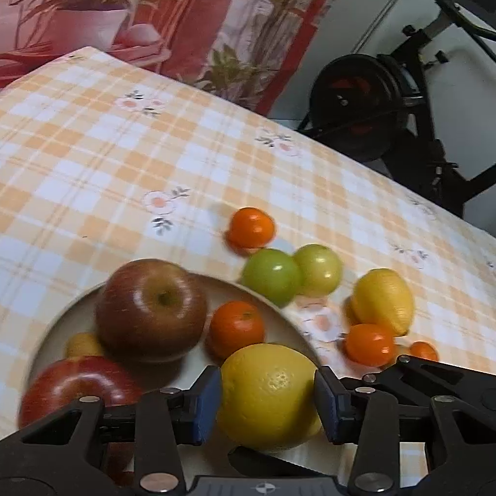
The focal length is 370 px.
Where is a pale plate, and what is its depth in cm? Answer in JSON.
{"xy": [208, 459], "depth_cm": 19.8}
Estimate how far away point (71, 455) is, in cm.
6.3
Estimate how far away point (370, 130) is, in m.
1.311
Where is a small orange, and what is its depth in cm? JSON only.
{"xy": [235, 325], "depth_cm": 22.6}
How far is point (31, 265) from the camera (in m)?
0.219
